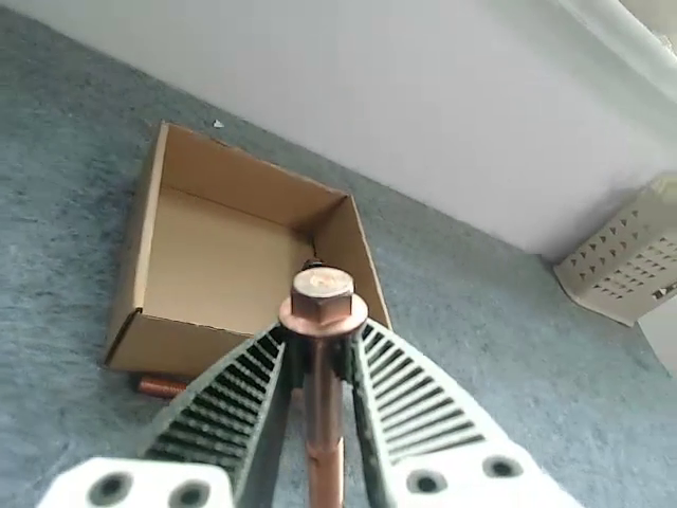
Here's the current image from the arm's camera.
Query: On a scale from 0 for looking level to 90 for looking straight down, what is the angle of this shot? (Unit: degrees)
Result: 34 deg
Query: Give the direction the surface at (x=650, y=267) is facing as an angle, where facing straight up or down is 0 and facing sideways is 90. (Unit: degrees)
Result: 89 deg
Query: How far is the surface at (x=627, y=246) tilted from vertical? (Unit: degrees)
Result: 1 deg
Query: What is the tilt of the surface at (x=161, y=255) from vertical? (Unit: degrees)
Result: 89 deg
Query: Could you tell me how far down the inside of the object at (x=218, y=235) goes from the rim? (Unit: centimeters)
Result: 4.9 centimeters
